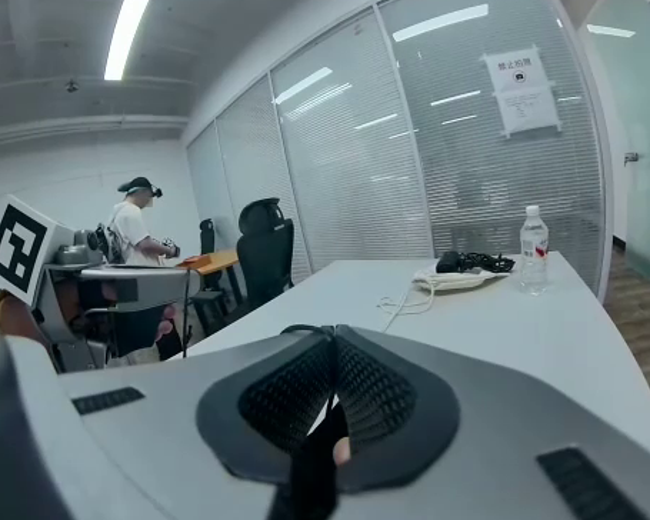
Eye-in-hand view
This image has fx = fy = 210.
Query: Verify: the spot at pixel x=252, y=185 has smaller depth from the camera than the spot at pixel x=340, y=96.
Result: no
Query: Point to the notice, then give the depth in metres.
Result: x=520, y=93, 0.7m
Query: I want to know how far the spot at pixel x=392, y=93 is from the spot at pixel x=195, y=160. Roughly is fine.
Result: 3.0m
